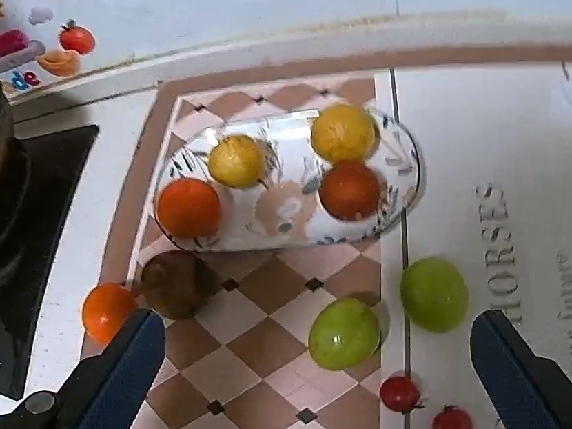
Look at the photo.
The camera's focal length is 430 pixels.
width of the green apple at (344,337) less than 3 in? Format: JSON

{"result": true}

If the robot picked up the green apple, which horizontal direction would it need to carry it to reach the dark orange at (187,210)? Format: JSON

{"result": "left"}

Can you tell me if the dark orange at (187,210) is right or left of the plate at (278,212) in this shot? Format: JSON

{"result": "left"}

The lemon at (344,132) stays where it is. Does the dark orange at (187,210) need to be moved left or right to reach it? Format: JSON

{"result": "right"}

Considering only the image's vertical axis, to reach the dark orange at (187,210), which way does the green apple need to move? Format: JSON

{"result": "up"}

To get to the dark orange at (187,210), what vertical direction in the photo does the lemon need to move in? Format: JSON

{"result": "down"}

